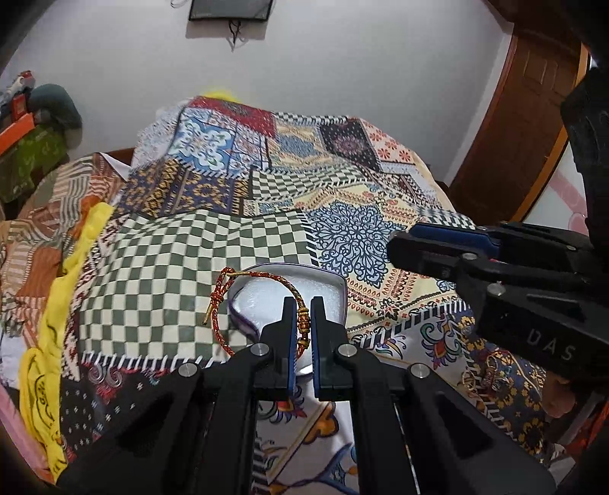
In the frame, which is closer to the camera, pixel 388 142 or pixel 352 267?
pixel 352 267

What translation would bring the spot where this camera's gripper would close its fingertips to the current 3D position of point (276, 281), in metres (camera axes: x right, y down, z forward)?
(-0.025, -0.003, 0.073)

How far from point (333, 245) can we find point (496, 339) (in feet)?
0.710

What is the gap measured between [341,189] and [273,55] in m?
1.112

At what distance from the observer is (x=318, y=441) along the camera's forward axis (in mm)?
126

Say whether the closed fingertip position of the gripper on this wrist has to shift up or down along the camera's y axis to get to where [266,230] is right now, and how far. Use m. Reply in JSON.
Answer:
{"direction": "up", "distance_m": 0.052}

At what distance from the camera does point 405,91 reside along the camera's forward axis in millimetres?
1242

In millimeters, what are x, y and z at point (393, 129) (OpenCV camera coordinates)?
(641, -844, 1467)

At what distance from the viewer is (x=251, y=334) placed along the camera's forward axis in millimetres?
179

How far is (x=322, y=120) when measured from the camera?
68.4 centimetres

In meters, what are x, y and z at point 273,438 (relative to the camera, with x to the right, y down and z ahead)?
(-0.023, 0.139, 0.124)

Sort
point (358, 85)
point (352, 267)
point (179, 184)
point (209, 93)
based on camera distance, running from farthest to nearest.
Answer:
point (358, 85) → point (209, 93) → point (179, 184) → point (352, 267)

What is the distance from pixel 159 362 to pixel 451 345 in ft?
0.822

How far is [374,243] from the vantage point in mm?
272

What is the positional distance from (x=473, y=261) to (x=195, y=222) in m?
0.263

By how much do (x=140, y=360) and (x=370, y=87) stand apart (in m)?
1.614

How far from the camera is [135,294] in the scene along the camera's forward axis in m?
0.171

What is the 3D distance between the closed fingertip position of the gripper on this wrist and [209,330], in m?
0.100

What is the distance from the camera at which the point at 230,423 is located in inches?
1.80

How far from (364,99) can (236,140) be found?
1213mm

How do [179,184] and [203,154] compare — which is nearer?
[179,184]

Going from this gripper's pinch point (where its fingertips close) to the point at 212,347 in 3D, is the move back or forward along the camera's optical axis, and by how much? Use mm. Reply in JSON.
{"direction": "forward", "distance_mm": 37}

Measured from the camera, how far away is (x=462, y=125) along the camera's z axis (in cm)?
152.5

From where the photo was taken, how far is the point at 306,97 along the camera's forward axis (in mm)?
1177

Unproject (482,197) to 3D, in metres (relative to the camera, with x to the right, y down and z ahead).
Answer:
(1.487, -0.401, 1.514)

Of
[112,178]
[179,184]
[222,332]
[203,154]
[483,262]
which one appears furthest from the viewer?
[112,178]

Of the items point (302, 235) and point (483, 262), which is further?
point (302, 235)
